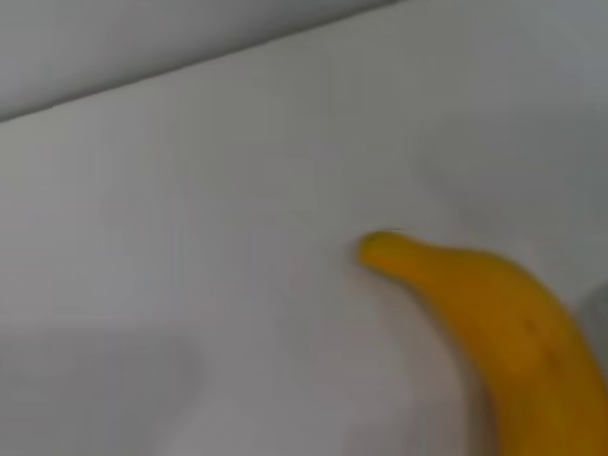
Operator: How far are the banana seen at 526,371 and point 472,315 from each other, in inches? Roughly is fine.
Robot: about 1 inch
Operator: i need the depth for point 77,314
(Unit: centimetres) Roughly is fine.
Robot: about 29 centimetres
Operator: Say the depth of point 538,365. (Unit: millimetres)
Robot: about 263 millimetres
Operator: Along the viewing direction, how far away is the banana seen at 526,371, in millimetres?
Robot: about 264 millimetres
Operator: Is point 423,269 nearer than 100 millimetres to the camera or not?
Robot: no
